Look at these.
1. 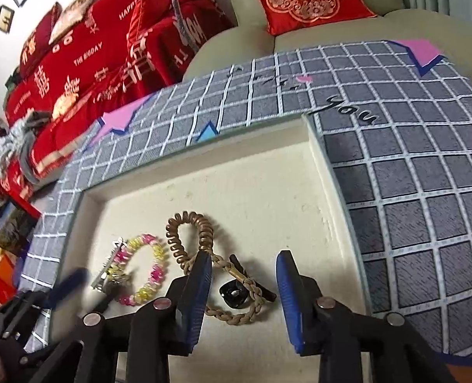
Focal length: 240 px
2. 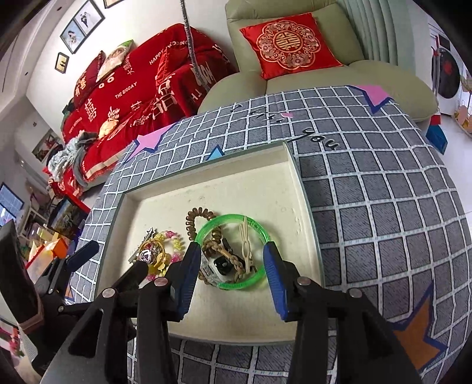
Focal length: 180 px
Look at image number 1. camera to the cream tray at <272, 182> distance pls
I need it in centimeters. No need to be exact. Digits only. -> 21
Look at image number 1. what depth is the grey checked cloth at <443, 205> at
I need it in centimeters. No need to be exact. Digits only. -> 14
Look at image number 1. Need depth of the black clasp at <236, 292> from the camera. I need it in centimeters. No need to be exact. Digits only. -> 15
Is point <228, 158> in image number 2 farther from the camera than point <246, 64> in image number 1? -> no
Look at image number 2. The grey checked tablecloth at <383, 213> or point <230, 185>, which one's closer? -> grey checked tablecloth at <383, 213>
